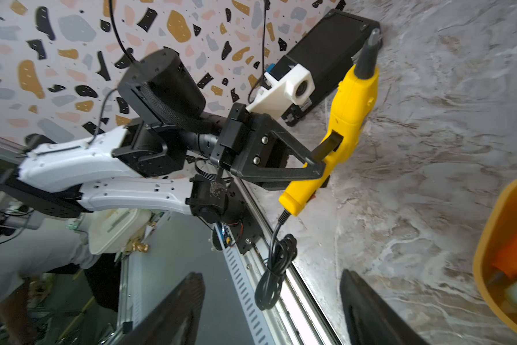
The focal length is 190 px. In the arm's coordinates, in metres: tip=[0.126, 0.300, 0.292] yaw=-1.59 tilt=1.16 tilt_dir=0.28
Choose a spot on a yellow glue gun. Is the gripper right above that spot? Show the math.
Yellow glue gun: pixel (354, 100)
Going straight down, the gripper lands at: (380, 304)
Error right in the image ≈ 0.058 m, ignoring height (the point only appears left of the landing spot because of the viewpoint)
Error up in the image ≈ 0.109 m
Image right, in the arm's axes = (cos(yaw), sin(yaw)) = (cos(-1.59), sin(-1.59)) = (-0.019, -1.000)
Image up, in the arm's axes = (-sin(yaw), cos(yaw)) = (1.000, -0.019)
Move = error right × image right + error up × image up = 0.058 × (-0.019, -1.000) + 0.109 × (1.000, -0.019) = (0.108, -0.060) m
Target = tip + move = (0.126, 0.300) + (0.108, -0.060) = (0.234, 0.240) m
Length of the move = √(0.108² + (-0.060)²) = 0.124 m
Lined up (within 0.02 m)? 0.124 ≥ 0.02, so no
